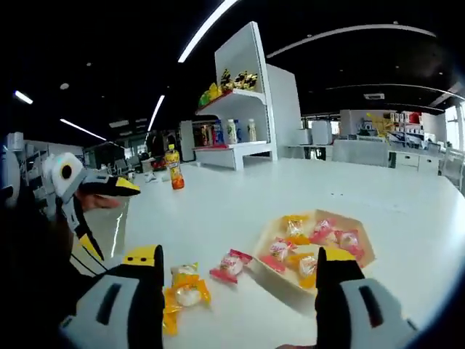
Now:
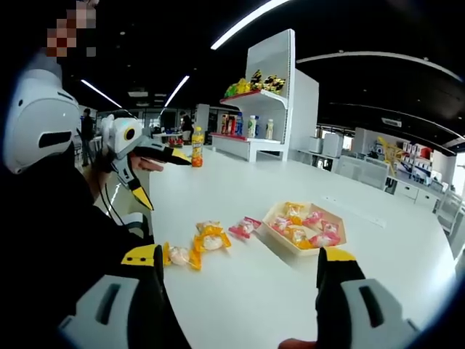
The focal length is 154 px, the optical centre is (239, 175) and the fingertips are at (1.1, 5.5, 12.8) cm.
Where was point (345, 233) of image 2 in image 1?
[370, 244]
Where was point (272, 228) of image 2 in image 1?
[266, 265]
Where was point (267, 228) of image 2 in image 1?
[261, 265]
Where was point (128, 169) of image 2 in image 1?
[75, 212]
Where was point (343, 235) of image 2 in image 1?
[368, 247]
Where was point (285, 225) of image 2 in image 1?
[286, 252]
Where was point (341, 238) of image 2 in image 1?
[365, 251]
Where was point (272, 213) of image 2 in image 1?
[266, 237]
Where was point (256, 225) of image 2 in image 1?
[245, 261]
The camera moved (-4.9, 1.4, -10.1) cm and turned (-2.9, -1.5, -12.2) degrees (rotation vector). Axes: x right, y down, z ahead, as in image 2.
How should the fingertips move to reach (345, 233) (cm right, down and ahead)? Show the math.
In image 1: (370, 244)
Lens distortion: too large to triangulate
Depth ≈ 25.9 cm
Right of the camera ≈ 23.3 cm
Down from the camera ≈ 12.8 cm
Offset = (right, down, depth) − fingertips = (23.3, 12.8, 25.9) − (1.1, 5.5, 12.8) = (22.2, 7.3, 13.1) cm
Would closing now pinch that exact spot? no
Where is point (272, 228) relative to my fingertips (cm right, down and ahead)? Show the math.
In image 1: (266, 265)
Lens distortion: too large to triangulate
Depth ≈ 28.9 cm
Right of the camera ≈ 6.6 cm
Down from the camera ≈ 10.7 cm
Offset = (right, down, depth) − fingertips = (6.6, 10.7, 28.9) − (1.1, 5.5, 12.8) = (5.5, 5.2, 16.1) cm
Would closing now pinch that exact spot? no
